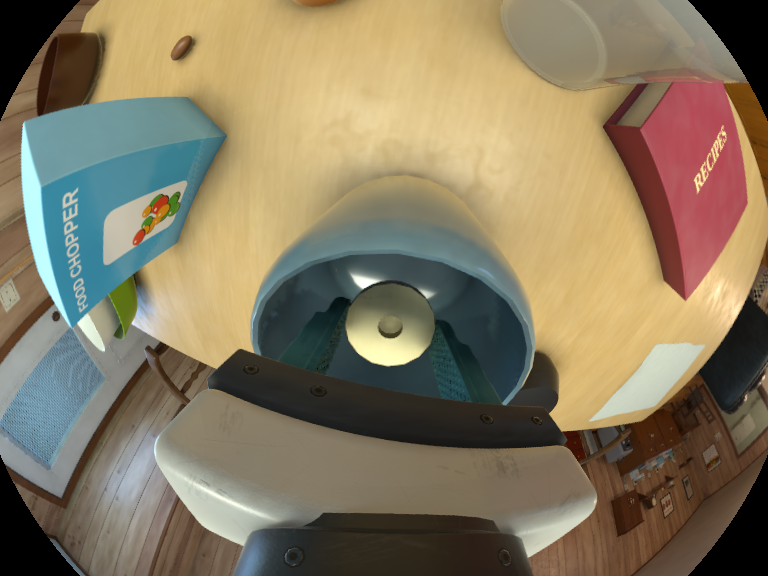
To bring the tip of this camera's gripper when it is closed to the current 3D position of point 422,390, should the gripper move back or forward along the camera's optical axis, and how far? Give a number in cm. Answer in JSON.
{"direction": "forward", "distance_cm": 2.4}

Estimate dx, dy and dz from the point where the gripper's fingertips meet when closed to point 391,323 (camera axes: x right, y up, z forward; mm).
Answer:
(1, 0, 2)

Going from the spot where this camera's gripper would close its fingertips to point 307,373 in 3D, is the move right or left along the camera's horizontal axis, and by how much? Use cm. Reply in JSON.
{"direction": "left", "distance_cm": 2.7}

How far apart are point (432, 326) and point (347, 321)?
0.198ft

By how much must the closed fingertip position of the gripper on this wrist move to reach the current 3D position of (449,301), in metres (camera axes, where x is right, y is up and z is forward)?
(0.071, 0.011, 0.100)

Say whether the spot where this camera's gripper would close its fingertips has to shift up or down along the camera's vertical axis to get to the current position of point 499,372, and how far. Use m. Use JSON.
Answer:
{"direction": "down", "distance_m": 0.033}

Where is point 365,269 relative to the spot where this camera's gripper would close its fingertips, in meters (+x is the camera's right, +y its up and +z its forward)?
(-0.026, 0.048, 0.105)

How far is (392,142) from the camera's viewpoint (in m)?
0.216

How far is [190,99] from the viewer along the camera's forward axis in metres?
0.185

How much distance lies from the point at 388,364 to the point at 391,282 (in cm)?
6.3

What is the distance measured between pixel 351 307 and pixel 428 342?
2.40 inches

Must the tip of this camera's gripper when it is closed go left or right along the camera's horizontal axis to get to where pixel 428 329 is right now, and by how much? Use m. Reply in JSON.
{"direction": "right", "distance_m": 0.027}

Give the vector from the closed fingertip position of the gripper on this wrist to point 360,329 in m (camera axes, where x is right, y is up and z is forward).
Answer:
(-0.021, -0.003, -0.006)

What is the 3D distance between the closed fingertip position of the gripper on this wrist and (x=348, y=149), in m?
0.174

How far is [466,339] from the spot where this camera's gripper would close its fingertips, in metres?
0.083

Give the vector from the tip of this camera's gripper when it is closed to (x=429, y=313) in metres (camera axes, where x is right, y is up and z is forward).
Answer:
(0.027, 0.009, -0.011)

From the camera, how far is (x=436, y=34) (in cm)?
14.8

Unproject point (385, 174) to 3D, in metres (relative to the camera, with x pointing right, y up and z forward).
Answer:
(0.002, 0.113, 0.235)

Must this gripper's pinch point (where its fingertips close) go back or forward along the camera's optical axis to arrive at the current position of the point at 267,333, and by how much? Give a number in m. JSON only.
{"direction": "back", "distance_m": 0.035}

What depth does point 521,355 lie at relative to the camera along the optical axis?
132 mm
